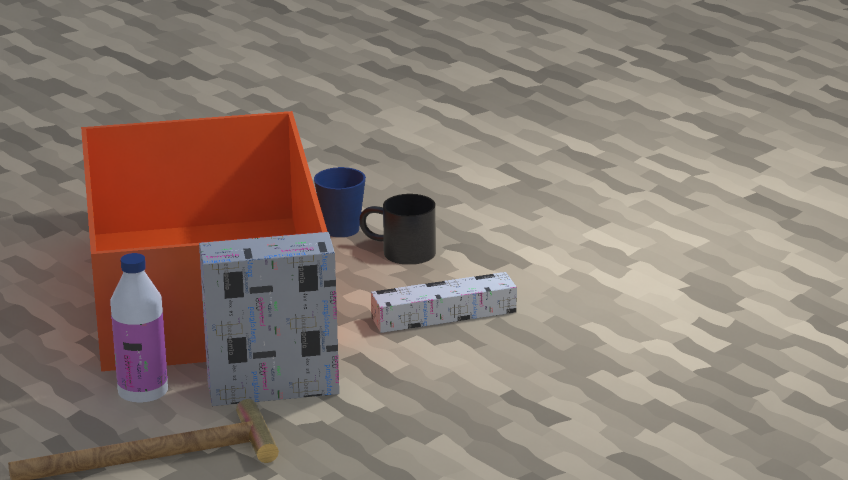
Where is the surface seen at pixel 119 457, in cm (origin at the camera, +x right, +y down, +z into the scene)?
(-36.3, 25.9, 266.8)

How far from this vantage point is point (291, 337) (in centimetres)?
277.7

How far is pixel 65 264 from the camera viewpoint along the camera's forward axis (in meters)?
3.152

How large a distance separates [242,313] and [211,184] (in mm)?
511

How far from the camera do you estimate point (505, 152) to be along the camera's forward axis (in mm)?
3475

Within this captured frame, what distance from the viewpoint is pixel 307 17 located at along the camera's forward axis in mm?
4003

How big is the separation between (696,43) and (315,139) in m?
0.752

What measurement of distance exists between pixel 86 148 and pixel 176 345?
0.367 metres

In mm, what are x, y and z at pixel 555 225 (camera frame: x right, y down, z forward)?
(191, -21, 3246)

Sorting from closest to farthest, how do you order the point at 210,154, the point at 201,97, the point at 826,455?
the point at 826,455
the point at 210,154
the point at 201,97

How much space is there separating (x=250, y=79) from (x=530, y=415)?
1.168 metres

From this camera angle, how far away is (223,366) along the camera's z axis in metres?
2.779

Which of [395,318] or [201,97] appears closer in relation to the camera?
[395,318]

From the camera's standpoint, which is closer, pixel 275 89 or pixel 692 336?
pixel 692 336

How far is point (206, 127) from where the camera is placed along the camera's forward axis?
10.444ft

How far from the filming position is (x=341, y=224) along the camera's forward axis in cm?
320.6

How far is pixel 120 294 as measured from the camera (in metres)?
2.760

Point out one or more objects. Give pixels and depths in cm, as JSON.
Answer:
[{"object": "box", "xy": [443, 302], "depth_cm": 297.2}]
